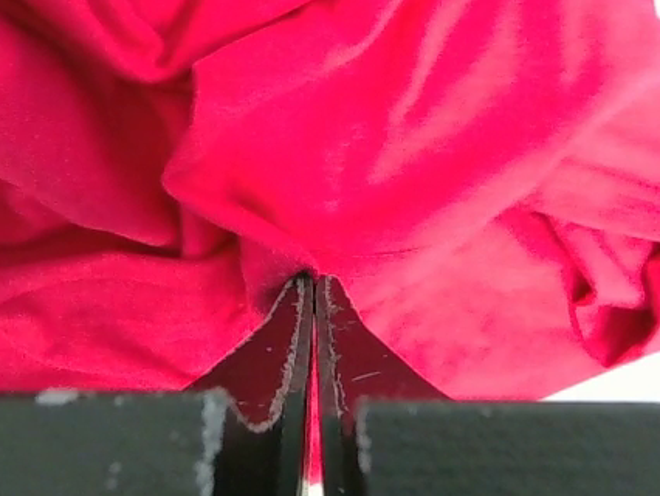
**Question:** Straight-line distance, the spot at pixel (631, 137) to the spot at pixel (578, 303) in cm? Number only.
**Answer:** 6.6

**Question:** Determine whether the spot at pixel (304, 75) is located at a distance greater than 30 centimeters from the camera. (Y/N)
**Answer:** N.

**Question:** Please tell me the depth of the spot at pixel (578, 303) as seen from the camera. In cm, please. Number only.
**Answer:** 22.7

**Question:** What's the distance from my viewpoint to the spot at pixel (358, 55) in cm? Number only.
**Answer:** 13.8

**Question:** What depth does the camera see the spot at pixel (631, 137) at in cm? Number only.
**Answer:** 19.2

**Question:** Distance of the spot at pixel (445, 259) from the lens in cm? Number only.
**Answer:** 18.7

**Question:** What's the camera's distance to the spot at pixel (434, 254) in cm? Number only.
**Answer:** 16.6

